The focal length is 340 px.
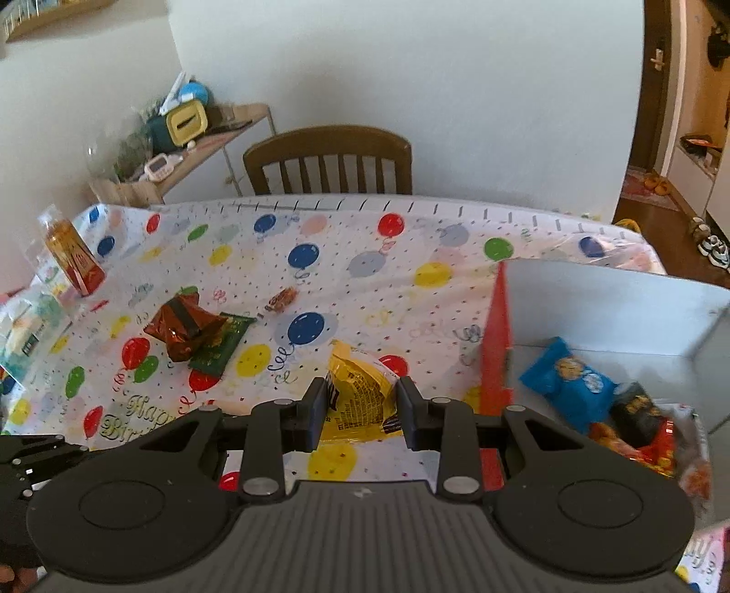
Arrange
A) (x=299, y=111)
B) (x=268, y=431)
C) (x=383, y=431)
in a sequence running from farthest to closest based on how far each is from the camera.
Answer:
(x=299, y=111)
(x=383, y=431)
(x=268, y=431)

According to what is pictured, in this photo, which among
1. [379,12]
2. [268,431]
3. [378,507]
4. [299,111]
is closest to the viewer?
[378,507]

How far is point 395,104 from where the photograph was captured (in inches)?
37.01

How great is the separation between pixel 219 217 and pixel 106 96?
0.718 m

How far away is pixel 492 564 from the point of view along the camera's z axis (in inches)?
1.40

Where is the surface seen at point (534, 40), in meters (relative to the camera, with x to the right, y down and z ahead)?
(0.490, -0.751, 0.655)

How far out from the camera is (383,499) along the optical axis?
53 millimetres

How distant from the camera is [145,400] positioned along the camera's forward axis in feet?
1.041

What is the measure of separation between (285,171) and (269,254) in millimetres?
480

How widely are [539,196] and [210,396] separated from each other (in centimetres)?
115.1

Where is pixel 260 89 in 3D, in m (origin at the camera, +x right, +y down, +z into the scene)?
(-0.352, -0.753, 0.984)

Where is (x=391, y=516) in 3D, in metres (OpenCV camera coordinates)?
(0.005, 0.035, 0.048)

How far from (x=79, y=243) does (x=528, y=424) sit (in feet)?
2.200

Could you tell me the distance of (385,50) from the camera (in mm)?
812

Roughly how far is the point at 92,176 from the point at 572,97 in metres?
1.390

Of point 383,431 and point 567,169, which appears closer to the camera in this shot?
point 383,431

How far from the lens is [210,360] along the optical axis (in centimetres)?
33.3

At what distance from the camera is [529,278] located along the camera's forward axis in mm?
248

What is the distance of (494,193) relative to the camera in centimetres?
107.5

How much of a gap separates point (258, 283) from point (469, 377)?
27.9cm

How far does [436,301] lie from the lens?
361 millimetres

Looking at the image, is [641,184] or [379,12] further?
[641,184]

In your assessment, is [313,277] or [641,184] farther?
[641,184]
